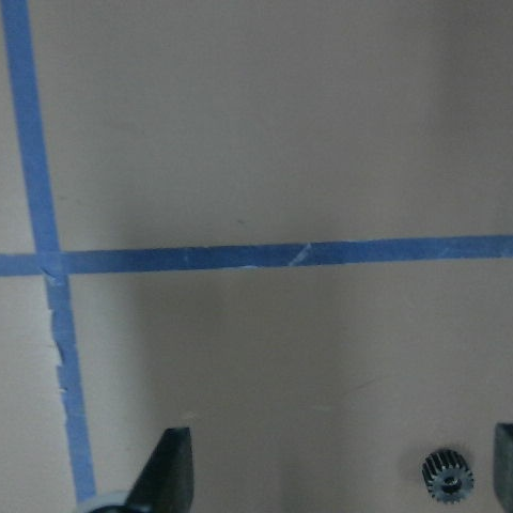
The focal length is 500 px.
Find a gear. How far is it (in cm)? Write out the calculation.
Position in the image: (449, 478)
Edges: (426, 487), (468, 465)
Size in pixels = √((468 - 426)² + (487 - 465)²) = 47 px
Real size ≈ 2.2 cm
Distance = focal length · real size / size in pixels = 500 · 2.2 / 47 = 23.4 cm
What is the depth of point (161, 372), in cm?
22.0
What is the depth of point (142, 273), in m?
0.21
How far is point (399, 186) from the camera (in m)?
0.20
